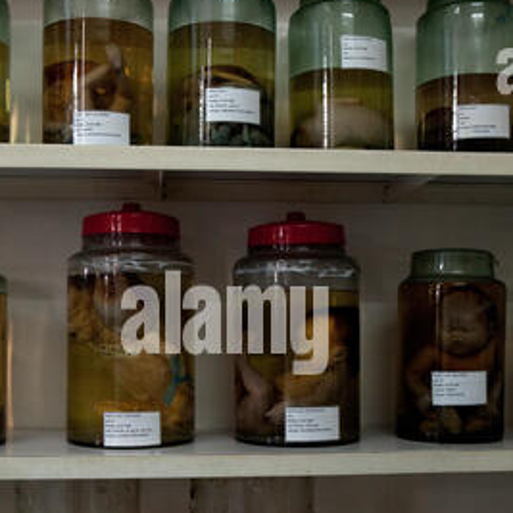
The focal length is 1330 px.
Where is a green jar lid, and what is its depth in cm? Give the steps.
Pixel: (452, 264)
Opposite edges: (412, 264), (494, 264)
Span in the image = 494 - 412 = 82 px
Real span ≈ 12.2 cm
Distance from the camera = focal length * real span / span in the image = 1330 * 12.2 / 82 = 197.9 cm
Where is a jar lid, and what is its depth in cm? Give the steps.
Pixel: (296, 233)
Opposite edges: (248, 233), (342, 231)
Span in the image = sqrt((342 - 248)^2 + (233 - 231)^2) = 94 px
Real span ≈ 13.4 cm
Distance from the camera = focal length * real span / span in the image = 1330 * 13.4 / 94 = 189.6 cm
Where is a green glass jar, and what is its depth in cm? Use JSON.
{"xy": [221, 58], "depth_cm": 186.6}
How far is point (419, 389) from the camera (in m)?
1.956
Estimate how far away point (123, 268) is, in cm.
186.6
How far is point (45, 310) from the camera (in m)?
2.134
